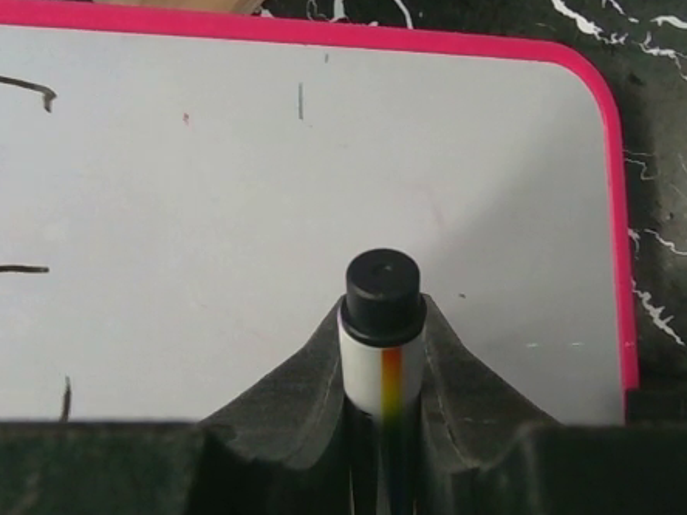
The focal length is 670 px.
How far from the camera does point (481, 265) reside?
17.9 centimetres

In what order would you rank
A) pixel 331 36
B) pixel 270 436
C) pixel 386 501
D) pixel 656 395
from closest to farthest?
1. pixel 270 436
2. pixel 386 501
3. pixel 331 36
4. pixel 656 395

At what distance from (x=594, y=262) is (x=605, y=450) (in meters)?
0.170

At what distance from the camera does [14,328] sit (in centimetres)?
14.1

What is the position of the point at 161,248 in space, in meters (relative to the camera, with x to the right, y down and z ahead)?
(-0.040, -0.002, 0.151)

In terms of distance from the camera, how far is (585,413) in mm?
191

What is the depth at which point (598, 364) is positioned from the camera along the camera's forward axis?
0.192 metres

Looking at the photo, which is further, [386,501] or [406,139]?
[406,139]

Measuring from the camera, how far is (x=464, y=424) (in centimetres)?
8.0

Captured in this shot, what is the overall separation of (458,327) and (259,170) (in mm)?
66

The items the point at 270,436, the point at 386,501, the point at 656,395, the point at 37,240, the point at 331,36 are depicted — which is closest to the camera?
the point at 270,436

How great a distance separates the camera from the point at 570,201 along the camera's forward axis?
0.189 meters

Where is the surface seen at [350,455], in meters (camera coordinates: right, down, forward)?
(0.001, 0.031, 0.107)

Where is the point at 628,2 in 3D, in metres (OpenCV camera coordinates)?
(0.095, -0.085, 0.213)

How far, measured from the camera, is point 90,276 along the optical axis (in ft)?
0.478

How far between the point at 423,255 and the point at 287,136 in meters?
0.046

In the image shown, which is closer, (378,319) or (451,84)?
(378,319)

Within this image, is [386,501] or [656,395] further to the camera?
[656,395]

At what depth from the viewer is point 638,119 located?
0.700 feet

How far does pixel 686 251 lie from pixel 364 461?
0.484 ft

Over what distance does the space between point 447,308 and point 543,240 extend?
3.6 centimetres

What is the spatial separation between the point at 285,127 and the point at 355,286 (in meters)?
0.078

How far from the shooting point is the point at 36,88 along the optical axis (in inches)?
5.61
